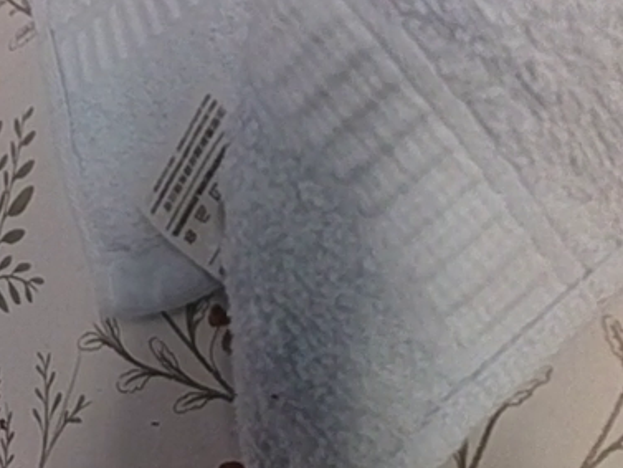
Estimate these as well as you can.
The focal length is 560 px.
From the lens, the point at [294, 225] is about 3.2 in away.
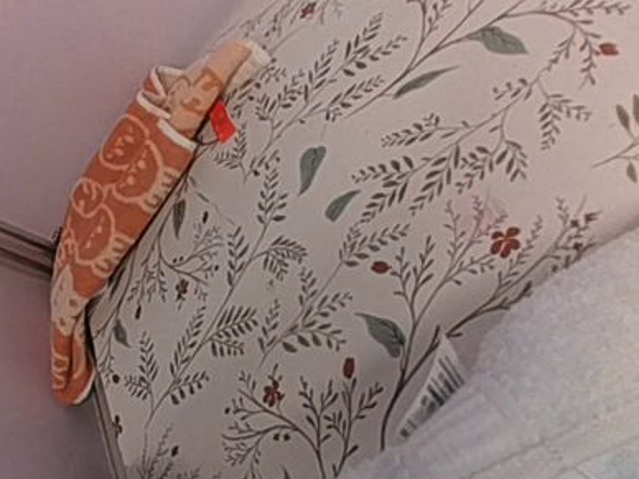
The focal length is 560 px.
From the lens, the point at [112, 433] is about 14.6 in away.
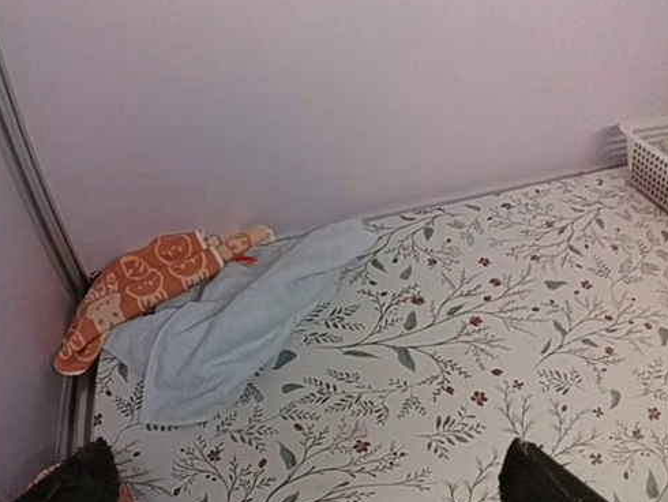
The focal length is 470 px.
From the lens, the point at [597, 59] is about 25.6 in away.
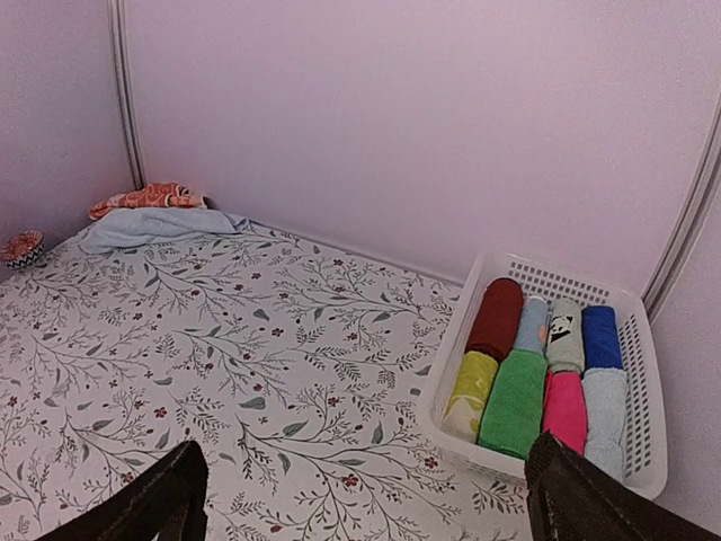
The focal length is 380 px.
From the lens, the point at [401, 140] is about 22.8 in away.
